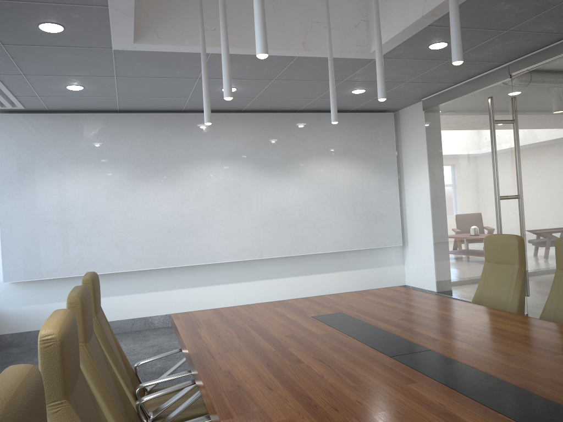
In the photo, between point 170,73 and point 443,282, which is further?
point 443,282

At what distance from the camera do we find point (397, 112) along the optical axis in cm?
920

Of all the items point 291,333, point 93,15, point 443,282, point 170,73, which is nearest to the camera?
point 291,333

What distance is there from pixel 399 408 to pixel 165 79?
520 centimetres

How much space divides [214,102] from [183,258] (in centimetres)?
252

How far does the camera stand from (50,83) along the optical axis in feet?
19.6

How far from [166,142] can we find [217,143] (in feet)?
2.73

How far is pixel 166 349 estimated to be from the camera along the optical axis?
655 cm

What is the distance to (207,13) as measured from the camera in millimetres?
5036

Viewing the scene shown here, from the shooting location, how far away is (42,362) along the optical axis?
161 cm

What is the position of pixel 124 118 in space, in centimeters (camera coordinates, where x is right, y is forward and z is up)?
(-246, 763, 144)

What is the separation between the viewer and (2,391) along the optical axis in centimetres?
98

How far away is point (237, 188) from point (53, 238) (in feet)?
9.56

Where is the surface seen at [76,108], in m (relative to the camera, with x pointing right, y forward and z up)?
(-3.09, 7.34, 1.54)

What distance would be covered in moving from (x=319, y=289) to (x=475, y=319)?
544 cm

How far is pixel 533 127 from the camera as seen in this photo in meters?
6.14

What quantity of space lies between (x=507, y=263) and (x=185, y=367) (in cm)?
368

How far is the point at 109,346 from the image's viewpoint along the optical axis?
3137mm

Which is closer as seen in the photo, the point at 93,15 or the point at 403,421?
the point at 403,421

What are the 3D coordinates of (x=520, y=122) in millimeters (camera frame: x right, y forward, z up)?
(3103, 6333, 1146)

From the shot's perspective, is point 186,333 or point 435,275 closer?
point 186,333

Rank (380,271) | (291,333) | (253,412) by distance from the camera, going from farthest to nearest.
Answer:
(380,271), (291,333), (253,412)

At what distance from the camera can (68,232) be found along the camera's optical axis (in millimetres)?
7346
